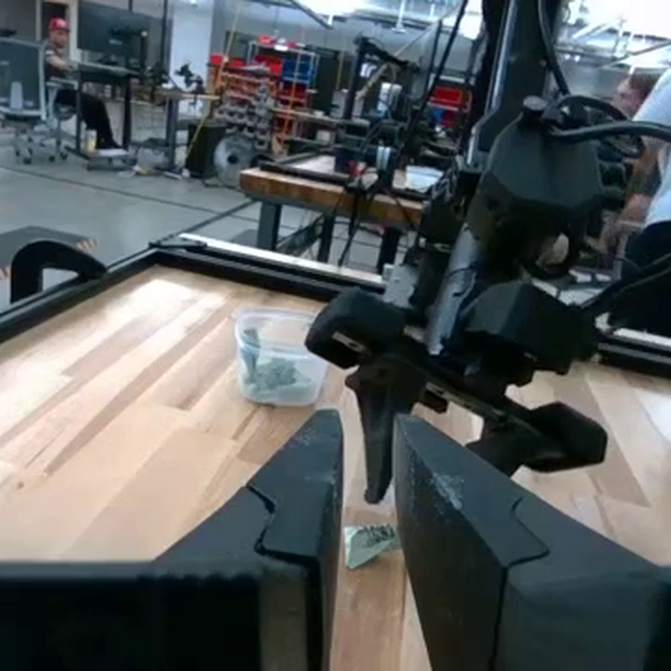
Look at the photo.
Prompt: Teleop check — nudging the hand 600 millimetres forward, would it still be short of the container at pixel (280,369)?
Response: no

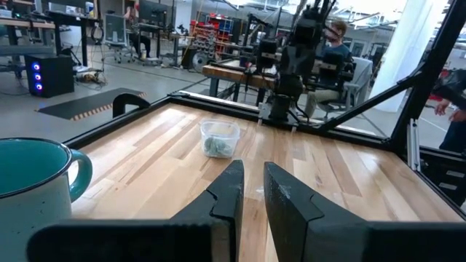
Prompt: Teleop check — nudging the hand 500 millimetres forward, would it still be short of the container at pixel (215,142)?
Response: no

